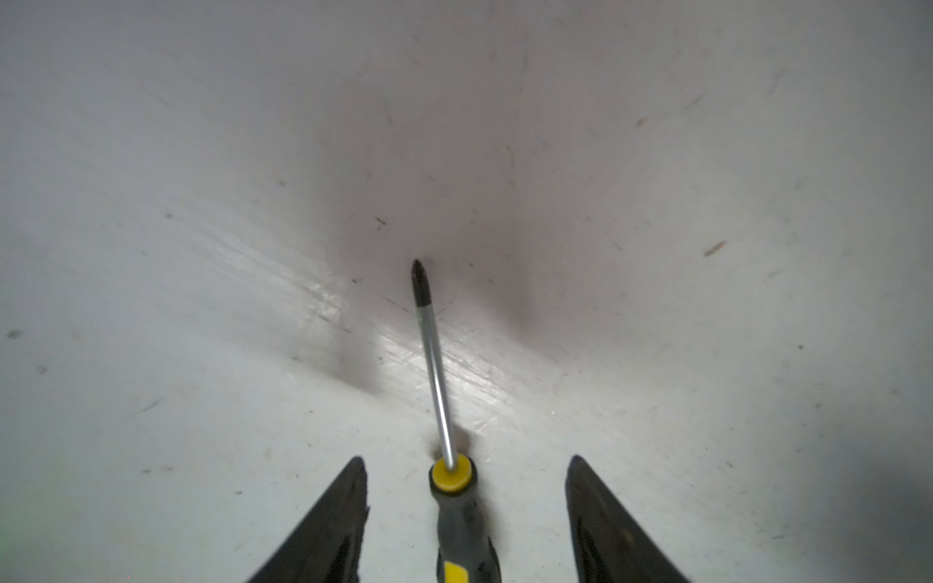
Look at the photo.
The thin shaft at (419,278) is on the left or the right of the end effector? left
Determine how far the end effector tips are from the screwdriver. 5.5 centimetres
Would moving the gripper 1 centimetre in its pointing direction leave it still before the thin shaft? Return a boolean. true
For the hand to aim right at the thin shaft, up or down according to its camera? up
